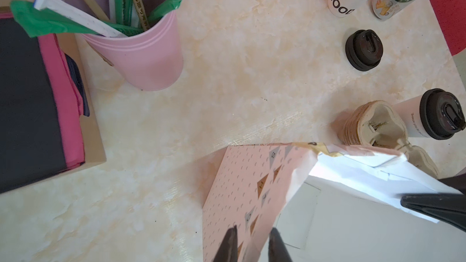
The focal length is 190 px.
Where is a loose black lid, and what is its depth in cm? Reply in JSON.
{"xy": [364, 50], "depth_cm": 43.5}
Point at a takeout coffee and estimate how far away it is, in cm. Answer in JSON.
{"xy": [412, 118], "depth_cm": 37.3}
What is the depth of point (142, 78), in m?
0.283
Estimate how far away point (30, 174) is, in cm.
24.0
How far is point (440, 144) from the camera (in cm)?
50.7
